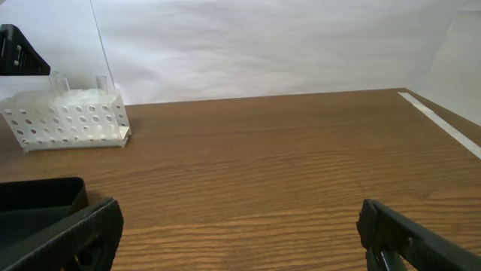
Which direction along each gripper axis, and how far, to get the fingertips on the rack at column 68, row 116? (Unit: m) left by 0.297 metres / down by 0.091 metres / forward by 0.305 metres
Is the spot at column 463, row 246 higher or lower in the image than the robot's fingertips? lower
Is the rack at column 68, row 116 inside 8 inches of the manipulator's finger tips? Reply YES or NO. NO
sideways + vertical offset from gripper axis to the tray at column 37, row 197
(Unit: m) left by 0.266 metres / down by 0.146 metres
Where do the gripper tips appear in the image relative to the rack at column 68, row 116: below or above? below
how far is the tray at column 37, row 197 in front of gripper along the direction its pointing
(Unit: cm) about 16.5 centimetres
